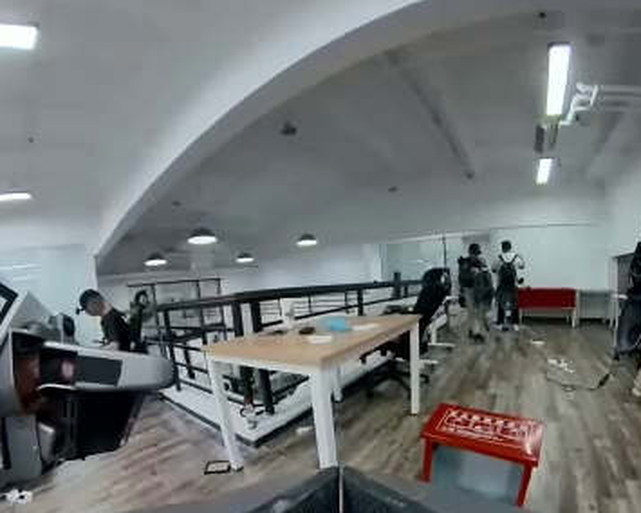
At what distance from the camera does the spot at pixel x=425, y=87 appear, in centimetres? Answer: Maybe 323.3 cm.
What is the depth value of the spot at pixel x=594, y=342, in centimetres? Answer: About 279.8 cm.
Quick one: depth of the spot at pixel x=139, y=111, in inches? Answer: The camera is 106.5 in from the spot at pixel x=139, y=111.
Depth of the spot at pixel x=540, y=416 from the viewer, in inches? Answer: Approximately 53.2 in.
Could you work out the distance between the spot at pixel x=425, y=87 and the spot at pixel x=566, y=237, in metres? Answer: ~4.299 m
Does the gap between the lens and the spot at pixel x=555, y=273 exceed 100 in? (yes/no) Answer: Yes
